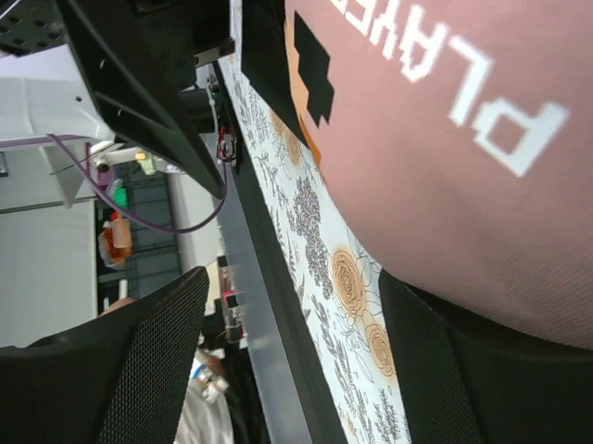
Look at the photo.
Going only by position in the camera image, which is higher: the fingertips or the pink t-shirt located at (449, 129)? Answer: The pink t-shirt located at (449, 129)
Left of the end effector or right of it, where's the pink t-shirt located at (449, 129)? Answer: Right
